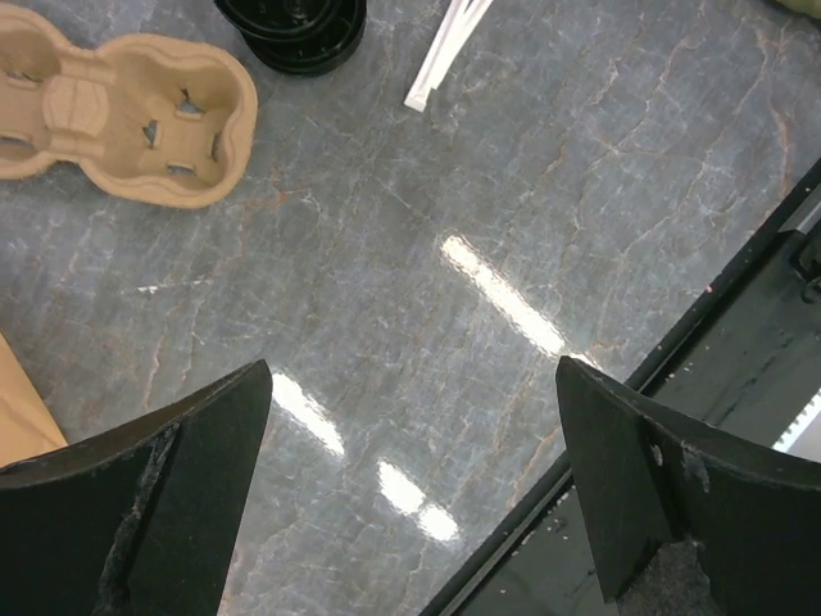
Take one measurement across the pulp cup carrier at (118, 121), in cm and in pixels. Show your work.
Real size ≈ 9.9 cm
Opposite edges: (107, 191), (132, 35)
Apparent size = √((132 - 107)² + (191 - 35)²) = 158 px
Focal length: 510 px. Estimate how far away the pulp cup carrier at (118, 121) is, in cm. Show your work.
Depth = focal length × real size / apparent size = 510 × 9.9 / 158 = 32.0 cm
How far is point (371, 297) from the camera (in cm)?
38.0
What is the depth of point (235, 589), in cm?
37.1
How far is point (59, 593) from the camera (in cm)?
6.6
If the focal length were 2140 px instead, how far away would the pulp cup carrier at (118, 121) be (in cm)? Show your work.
Depth = focal length × real size / apparent size = 2140 × 9.9 / 158 = 134.1 cm
